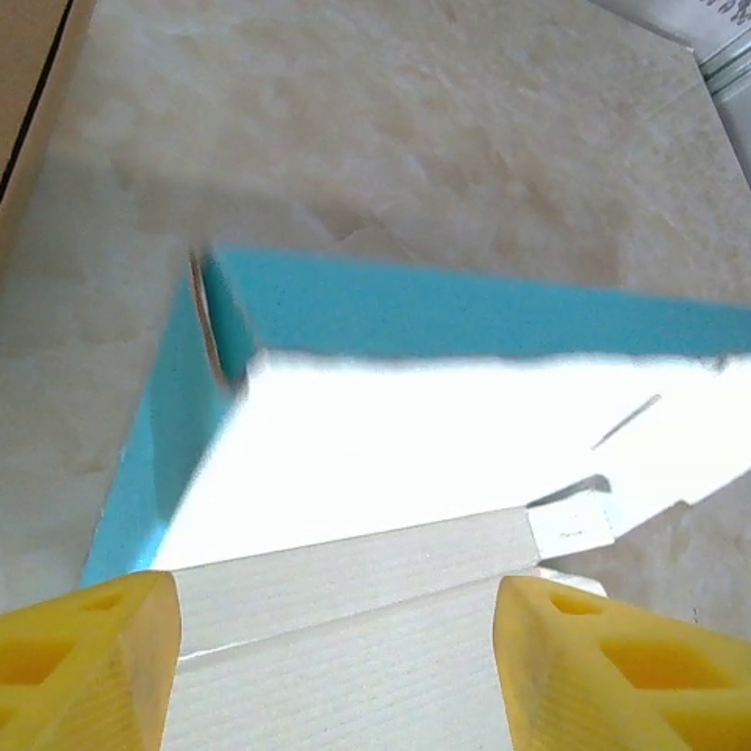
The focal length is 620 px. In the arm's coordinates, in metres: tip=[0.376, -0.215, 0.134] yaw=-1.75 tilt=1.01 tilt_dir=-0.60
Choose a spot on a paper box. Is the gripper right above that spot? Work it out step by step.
Paper box: at (468, 423)
Where the gripper would land: (124, 630)
Gap right in the picture ≈ 0.053 m
Gap up in the picture ≈ 0.047 m
Picture right, in the arm's axes = (cos(yaw), sin(yaw)) = (cos(-1.75), sin(-1.75)) = (-0.178, -0.984)
Picture up, in the arm's axes = (-sin(yaw), cos(yaw)) = (0.984, -0.178)
Move = gap right * picture right + gap up * picture up = 0.053 * (-0.178, -0.984) + 0.047 * (0.984, -0.178) = (0.037, -0.061) m
Goal = tip + move = (0.376, -0.215) + (0.037, -0.061) = (0.413, -0.276) m
Length of the move = sqrt(0.037^2 + (-0.061)^2) = 0.071 m
Lined up (within 0.02 m)? 0.071 >= 0.02, so no
